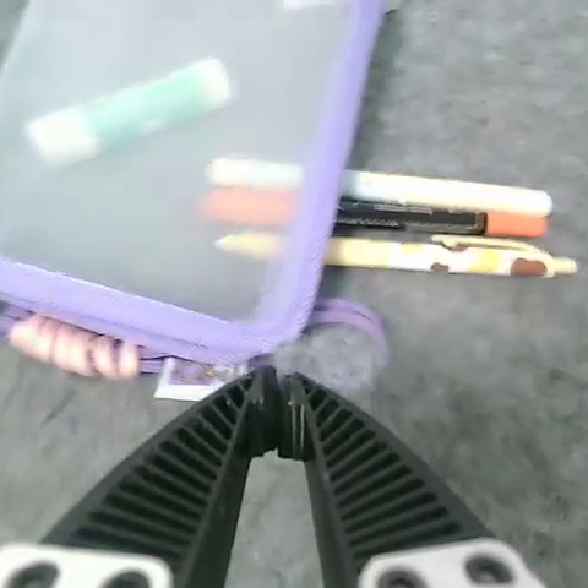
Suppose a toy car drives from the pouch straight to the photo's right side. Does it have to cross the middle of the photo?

yes

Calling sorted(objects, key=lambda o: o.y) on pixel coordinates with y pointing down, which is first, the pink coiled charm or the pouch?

the pouch

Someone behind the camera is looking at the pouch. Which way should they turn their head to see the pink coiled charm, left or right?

left

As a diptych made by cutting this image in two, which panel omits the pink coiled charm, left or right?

right

